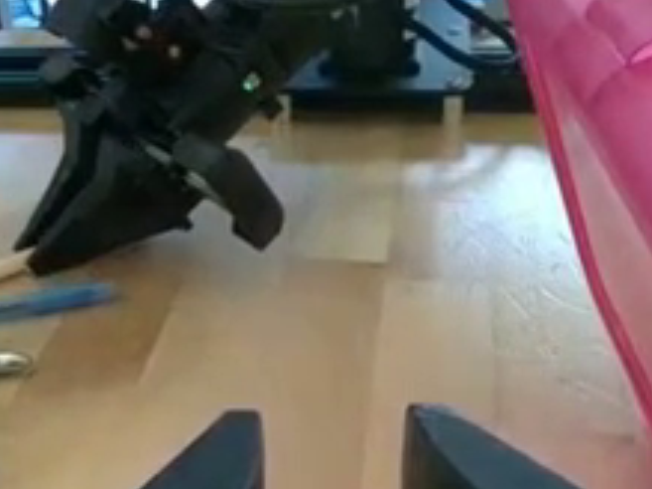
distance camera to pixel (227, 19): 45.5cm
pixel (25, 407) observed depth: 37.1cm
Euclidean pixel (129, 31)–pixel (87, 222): 9.2cm
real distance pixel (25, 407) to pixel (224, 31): 19.7cm
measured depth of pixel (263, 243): 44.0cm
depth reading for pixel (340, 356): 40.3cm
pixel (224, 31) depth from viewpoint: 45.4cm
